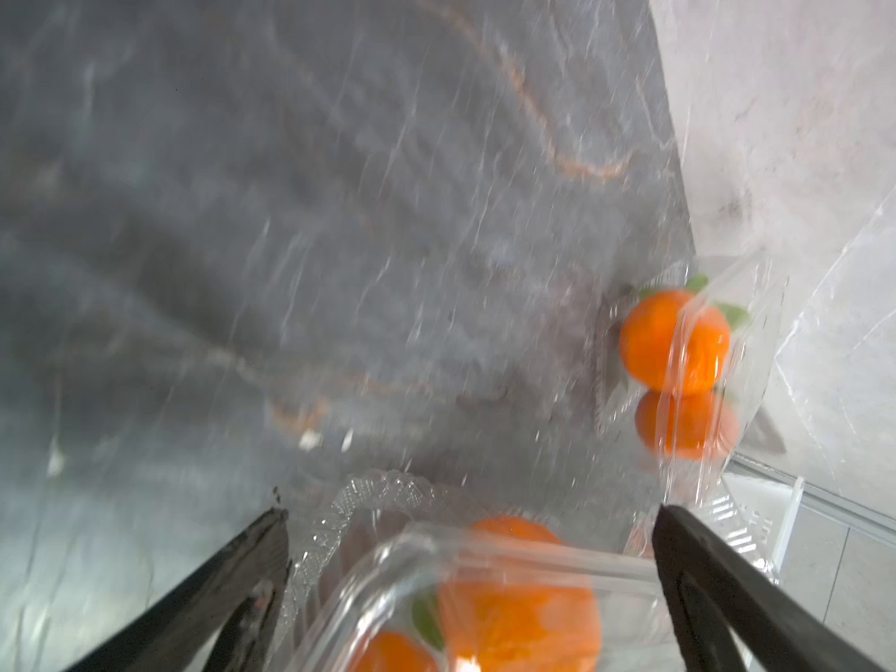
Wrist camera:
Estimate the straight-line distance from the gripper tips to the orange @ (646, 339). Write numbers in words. eighteen centimetres
